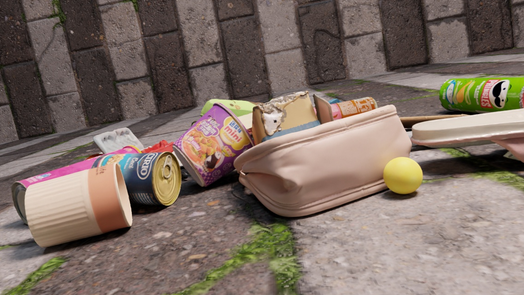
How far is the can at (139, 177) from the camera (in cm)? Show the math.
Endpoints: (92, 167), (178, 164)
Physical size ≈ 12.5 cm
Size in the image = √((178 − 92)² + (167 − 164)²) = 86 px
Focal length ≈ 420 px
Distance from the camera = focal length × physical size / size in the image = 420 × 12.5 / 86 = 61.0 cm
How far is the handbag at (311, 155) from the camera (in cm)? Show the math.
Endpoints: (242, 185), (408, 135)
Physical size ≈ 23.2 cm
Size in the image = √((408 − 242)² + (185 − 135)²) = 173 px
Distance from the camera = focal length × physical size / size in the image = 420 × 23.2 / 173 = 56.3 cm
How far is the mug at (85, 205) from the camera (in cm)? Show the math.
Endpoints: (26, 219), (128, 194)
Physical size ≈ 13.2 cm
Size in the image = √((128 − 26)² + (219 − 194)²) = 105 px
Distance from the camera = focal length × physical size / size in the image = 420 × 13.2 / 105 = 52.8 cm
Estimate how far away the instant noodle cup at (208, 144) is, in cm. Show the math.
Endpoints: (188, 171), (240, 120)
Physical size ≈ 11.4 cm
Size in the image = √((240 − 188)² + (171 − 120)²) = 73 px
Distance from the camera = focal length × physical size / size in the image = 420 × 11.4 / 73 = 65.6 cm
